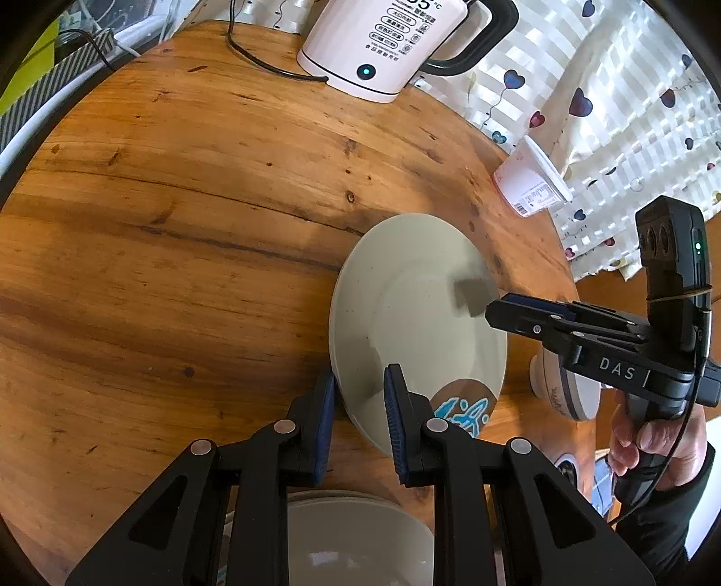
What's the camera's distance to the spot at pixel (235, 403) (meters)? 0.115 m.
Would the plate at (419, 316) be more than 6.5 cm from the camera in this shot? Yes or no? Yes.
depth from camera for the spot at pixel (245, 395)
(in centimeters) 11.9 cm.
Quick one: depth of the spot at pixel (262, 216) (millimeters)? 153 mm.
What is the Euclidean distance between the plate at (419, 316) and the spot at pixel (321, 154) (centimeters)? 14.4 cm.
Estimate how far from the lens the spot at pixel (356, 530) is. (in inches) 3.6 in.
